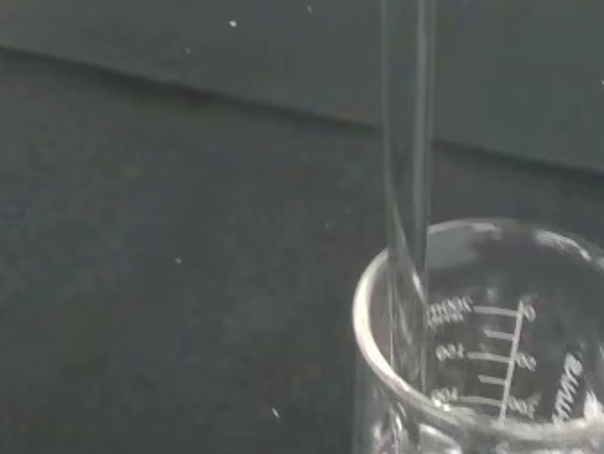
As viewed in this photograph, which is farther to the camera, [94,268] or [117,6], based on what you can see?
[117,6]

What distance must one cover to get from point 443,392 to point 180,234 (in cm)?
14.7

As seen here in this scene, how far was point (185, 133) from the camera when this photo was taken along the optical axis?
45.8 centimetres

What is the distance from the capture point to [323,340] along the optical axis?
0.367m

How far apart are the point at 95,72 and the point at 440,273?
268 millimetres

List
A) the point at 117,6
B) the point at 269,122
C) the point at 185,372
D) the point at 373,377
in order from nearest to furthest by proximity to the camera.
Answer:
the point at 373,377 < the point at 185,372 < the point at 269,122 < the point at 117,6

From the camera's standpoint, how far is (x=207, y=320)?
374 mm

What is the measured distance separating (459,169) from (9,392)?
19.6 cm

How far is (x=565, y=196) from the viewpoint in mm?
426

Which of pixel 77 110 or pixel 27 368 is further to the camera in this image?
pixel 77 110

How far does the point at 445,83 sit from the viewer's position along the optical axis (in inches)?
19.14

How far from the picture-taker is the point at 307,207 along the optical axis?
421mm

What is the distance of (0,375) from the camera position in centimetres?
35.5

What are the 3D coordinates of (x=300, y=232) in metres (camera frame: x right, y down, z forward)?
(-0.001, 0.002, 0.410)

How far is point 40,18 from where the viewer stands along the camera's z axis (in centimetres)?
52.9

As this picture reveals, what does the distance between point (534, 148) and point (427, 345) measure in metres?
0.187

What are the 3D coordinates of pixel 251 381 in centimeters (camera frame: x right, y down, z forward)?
(-1.6, 5.0, 35.3)

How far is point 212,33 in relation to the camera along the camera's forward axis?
1.705 ft

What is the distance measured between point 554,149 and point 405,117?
6.1cm

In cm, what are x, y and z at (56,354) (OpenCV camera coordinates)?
(-8.2, 4.3, 36.2)

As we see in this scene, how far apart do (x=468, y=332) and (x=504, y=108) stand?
0.676ft

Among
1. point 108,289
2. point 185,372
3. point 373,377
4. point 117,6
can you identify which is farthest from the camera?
point 117,6
